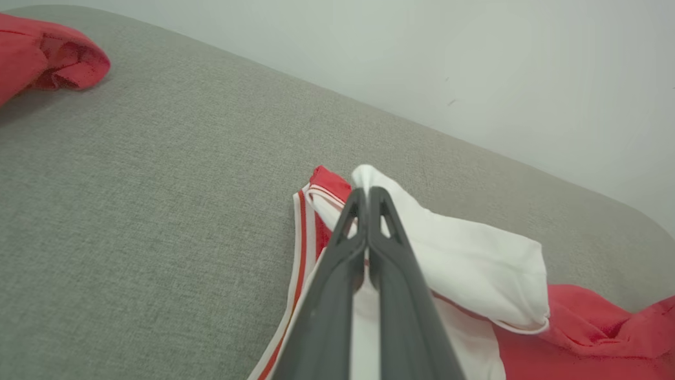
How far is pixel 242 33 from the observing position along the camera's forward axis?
0.557 meters

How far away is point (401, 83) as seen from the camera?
22.99 inches

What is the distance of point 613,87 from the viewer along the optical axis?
541mm

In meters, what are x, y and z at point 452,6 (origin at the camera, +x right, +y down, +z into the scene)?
(0.191, -0.305, 0.496)

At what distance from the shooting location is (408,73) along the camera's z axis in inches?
22.51

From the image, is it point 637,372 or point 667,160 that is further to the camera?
point 667,160

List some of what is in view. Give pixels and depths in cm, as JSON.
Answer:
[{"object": "white sleeve", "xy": [466, 260], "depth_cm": 15.0}]

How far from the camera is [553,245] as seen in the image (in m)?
0.325

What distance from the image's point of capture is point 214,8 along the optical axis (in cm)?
53.6

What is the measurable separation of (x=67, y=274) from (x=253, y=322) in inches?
4.04

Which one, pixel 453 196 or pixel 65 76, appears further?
pixel 453 196

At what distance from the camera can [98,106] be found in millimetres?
262

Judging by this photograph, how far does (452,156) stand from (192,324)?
0.346m

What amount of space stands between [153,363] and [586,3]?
71.0 cm

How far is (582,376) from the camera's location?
0.219 metres

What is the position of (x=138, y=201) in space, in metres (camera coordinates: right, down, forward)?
(-0.130, 0.007, 0.213)

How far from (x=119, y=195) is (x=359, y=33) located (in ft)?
1.521

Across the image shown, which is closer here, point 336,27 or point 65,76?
point 65,76
